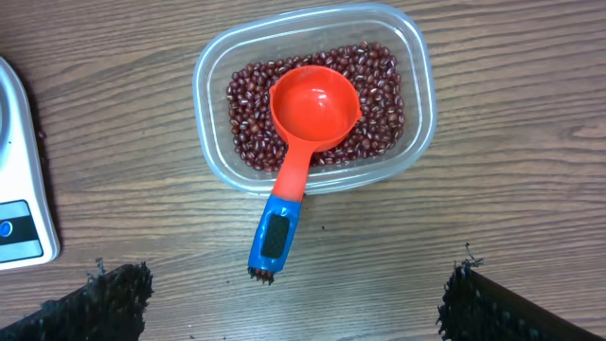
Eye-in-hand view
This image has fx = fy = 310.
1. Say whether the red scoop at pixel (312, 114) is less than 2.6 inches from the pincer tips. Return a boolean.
false
